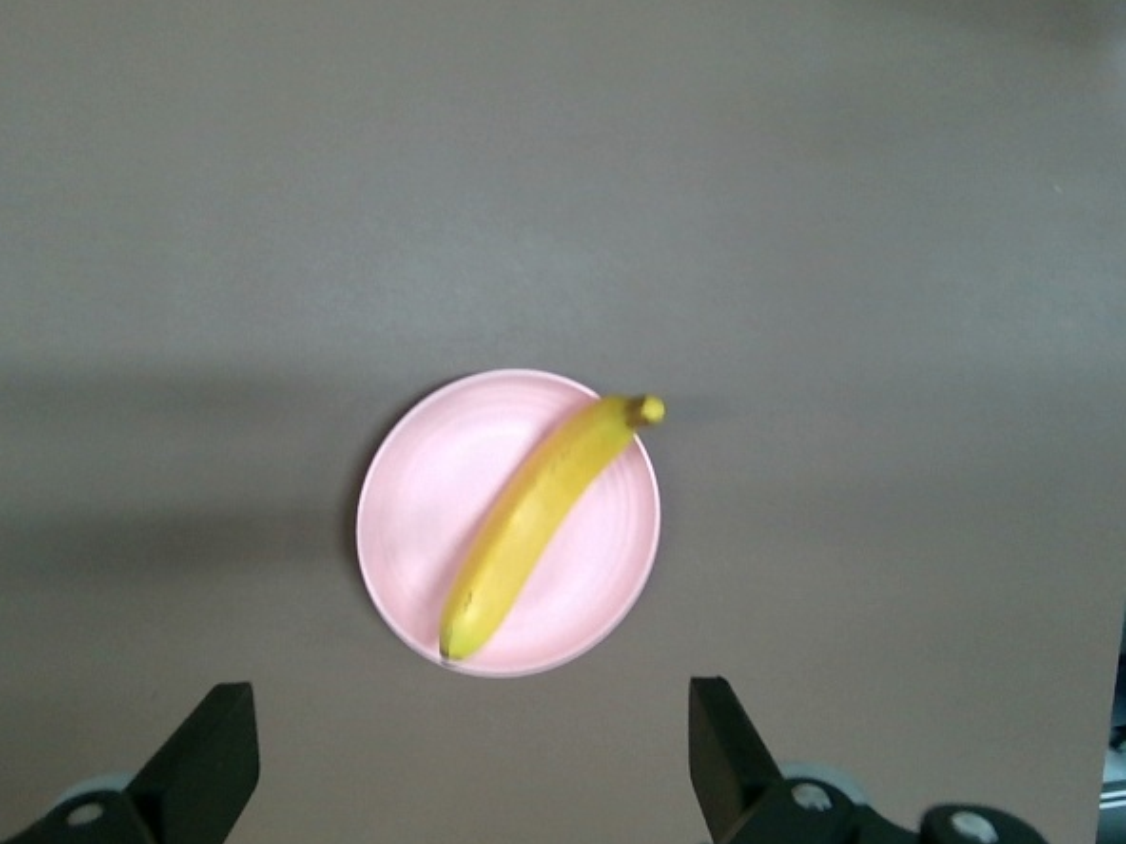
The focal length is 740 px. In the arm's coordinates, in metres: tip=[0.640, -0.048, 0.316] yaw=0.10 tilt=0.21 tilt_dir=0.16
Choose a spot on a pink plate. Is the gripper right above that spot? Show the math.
Pink plate: at (451, 451)
Where the gripper would land: (397, 472)
Gap right in the picture ≈ 0.034 m
Gap up in the picture ≈ 0.011 m
Picture right, in the arm's axes = (cos(yaw), sin(yaw)) = (cos(0.10), sin(0.10)) = (0.995, 0.100)
Picture up, in the arm's axes = (-sin(yaw), cos(yaw)) = (-0.100, 0.995)
Move = gap right × picture right + gap up × picture up = 0.034 × (0.995, 0.100) + 0.011 × (-0.100, 0.995) = (0.033, 0.014) m
Goal = tip + move = (0.640, -0.048) + (0.033, 0.014) = (0.673, -0.034) m
Length of the move = √(0.033² + 0.014²) = 0.036 m
Lined up (within 0.02 m)? 0.036 ≥ 0.02, so no
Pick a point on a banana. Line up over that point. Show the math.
Banana: at (552, 478)
Where the gripper would land: (397, 472)
Gap right in the picture ≈ 0.091 m
Gap up in the picture ≈ -0.003 m
Picture right, in the arm's axes = (cos(yaw), sin(yaw)) = (cos(0.10), sin(0.10)) = (0.995, 0.100)
Picture up, in the arm's axes = (-sin(yaw), cos(yaw)) = (-0.100, 0.995)
Move = gap right × picture right + gap up × picture up = 0.091 × (0.995, 0.100) + (-0.003) × (-0.100, 0.995) = (0.091, 0.006) m
Goal = tip + move = (0.640, -0.048) + (0.091, 0.006) = (0.731, -0.042) m
Length of the move = √(0.091² + 0.006²) = 0.091 m
Already lined up (within 0.02 m)? 0.091 ≥ 0.02, so no
